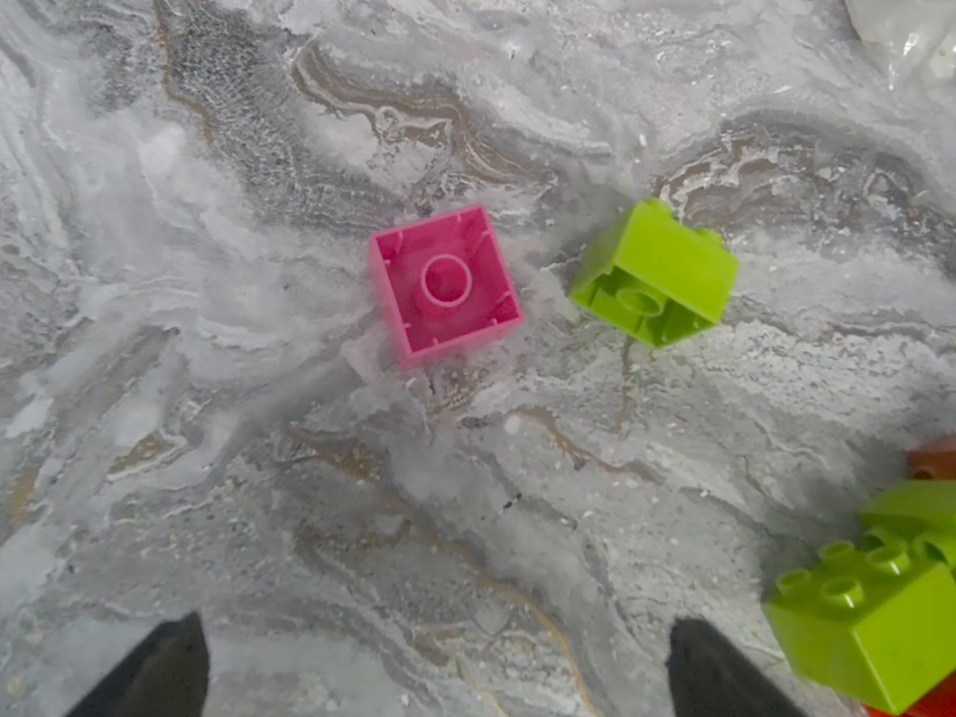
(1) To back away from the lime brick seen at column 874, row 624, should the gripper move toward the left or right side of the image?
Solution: left
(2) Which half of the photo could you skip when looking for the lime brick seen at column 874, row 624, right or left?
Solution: left
